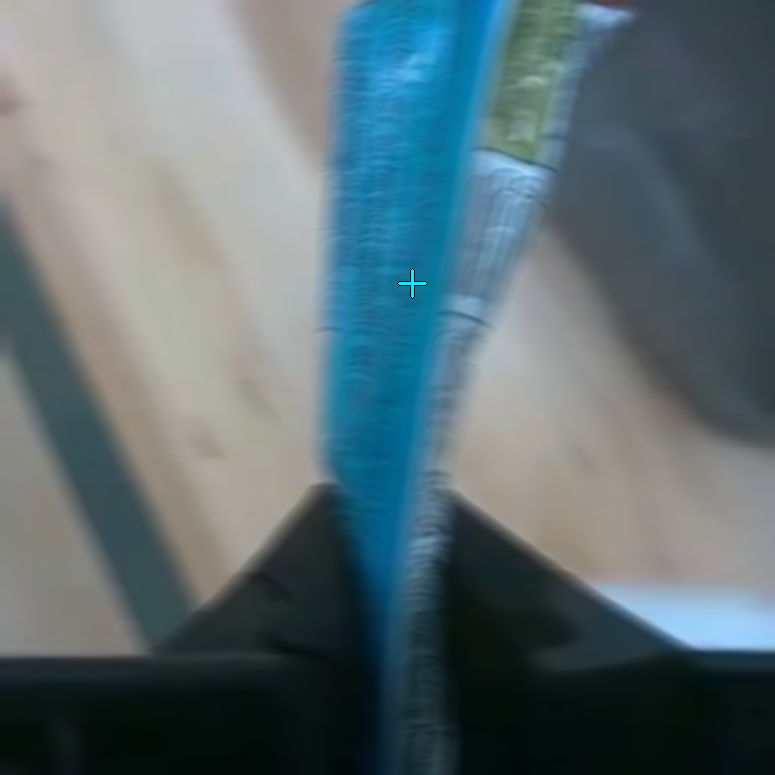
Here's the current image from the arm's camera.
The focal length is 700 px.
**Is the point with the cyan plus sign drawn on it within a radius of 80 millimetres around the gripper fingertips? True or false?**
true

